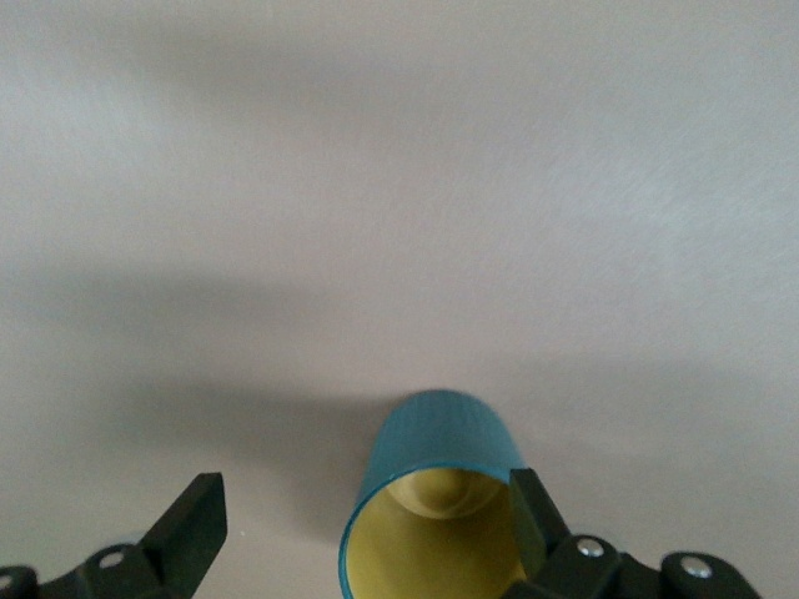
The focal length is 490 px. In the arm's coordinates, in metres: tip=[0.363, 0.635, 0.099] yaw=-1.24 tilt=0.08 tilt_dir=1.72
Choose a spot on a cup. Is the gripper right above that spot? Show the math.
Cup: at (431, 498)
Going straight down, the gripper lands at: (394, 395)
Offset right in the picture ≈ 0.018 m
Offset up in the picture ≈ -0.054 m
Picture right, in the arm's axes = (cos(yaw), sin(yaw)) = (cos(-1.24), sin(-1.24)) = (0.325, -0.946)
Picture up, in the arm's axes = (-sin(yaw), cos(yaw)) = (0.946, 0.325)
Move = offset right × picture right + offset up × picture up = 0.018 × (0.325, -0.946) + (-0.054) × (0.946, 0.325) = (-0.045, -0.035) m
Goal = tip + move = (0.363, 0.635) + (-0.045, -0.035) = (0.318, 0.600) m
Distance to move = √((-0.045)² + (-0.035)²) = 0.057 m
Lined up (within 0.02 m)? 0.057 ≥ 0.02, so no
